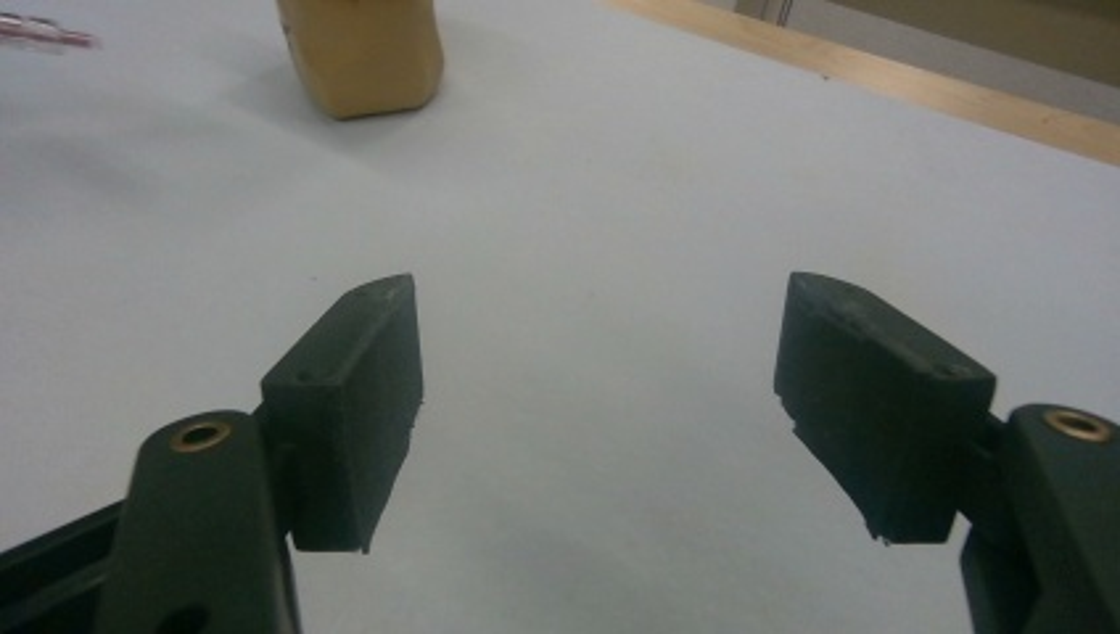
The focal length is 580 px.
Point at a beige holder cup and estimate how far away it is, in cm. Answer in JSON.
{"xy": [363, 43], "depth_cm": 24.3}
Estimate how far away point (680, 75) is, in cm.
32.7
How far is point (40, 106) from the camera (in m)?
0.263
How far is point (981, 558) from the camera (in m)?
0.067
